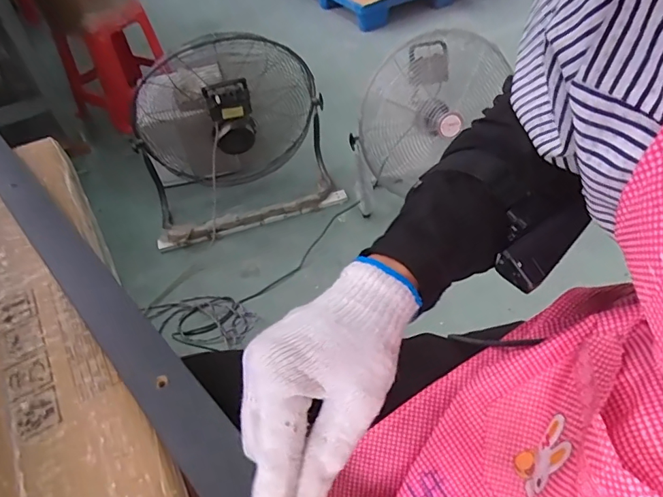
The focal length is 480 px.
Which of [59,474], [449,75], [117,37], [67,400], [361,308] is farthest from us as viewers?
[117,37]

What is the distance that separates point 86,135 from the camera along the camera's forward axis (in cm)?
180.5

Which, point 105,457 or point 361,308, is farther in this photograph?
point 105,457

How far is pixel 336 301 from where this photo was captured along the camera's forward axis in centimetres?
27.6

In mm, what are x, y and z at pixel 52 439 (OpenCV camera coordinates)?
(-185, 127, 318)

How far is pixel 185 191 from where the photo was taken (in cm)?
169.8

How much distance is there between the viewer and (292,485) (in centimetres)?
23.9

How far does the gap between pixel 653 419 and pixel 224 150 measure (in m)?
1.405

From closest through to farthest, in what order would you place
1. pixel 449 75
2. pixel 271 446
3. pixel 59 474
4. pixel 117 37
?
pixel 271 446, pixel 59 474, pixel 449 75, pixel 117 37

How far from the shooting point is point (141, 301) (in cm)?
148.4

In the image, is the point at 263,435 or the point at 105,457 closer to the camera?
the point at 263,435

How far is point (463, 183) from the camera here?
0.316 m

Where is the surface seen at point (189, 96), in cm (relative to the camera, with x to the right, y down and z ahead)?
(-44.8, -48.0, 151.3)

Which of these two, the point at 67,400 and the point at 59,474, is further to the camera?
the point at 67,400

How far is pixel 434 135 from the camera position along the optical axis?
1501 mm

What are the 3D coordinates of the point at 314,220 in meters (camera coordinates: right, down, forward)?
(-0.059, -0.096, 1.625)

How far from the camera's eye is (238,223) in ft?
5.198

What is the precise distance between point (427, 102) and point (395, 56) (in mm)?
192

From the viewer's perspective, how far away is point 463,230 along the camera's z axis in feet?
1.027

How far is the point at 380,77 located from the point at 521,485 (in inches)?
49.32

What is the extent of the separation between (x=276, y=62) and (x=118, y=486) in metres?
1.296

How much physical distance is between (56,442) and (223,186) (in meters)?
1.460

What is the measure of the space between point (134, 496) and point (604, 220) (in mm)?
315
